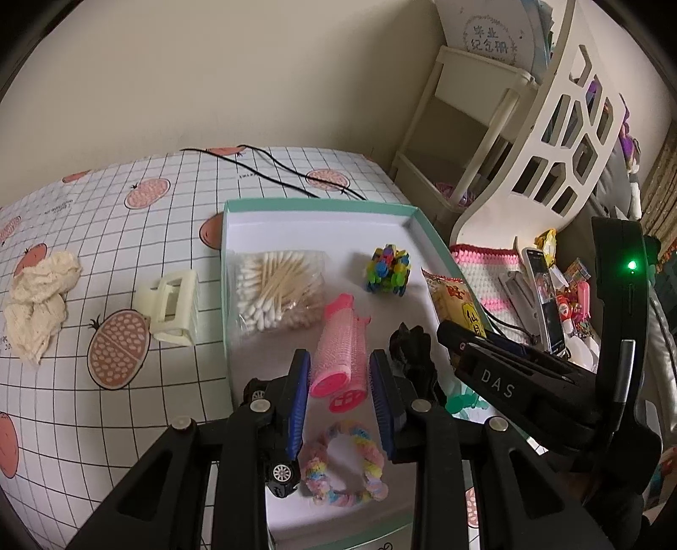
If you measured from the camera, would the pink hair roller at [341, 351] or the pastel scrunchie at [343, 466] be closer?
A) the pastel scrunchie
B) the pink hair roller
B
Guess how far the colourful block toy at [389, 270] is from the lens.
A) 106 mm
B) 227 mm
B
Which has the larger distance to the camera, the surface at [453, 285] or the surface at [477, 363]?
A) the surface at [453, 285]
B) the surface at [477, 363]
A
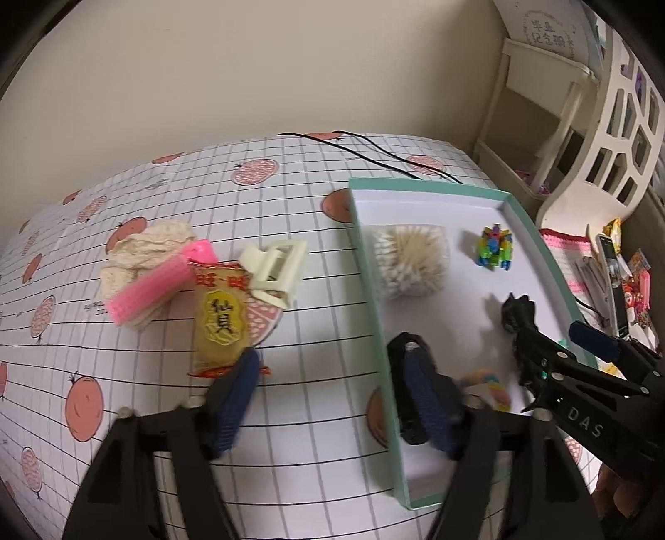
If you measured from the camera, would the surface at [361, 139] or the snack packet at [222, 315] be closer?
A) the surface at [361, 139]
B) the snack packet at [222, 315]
B
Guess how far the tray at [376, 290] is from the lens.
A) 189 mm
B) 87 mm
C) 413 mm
A
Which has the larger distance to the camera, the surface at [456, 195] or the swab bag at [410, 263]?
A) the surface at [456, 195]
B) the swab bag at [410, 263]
A
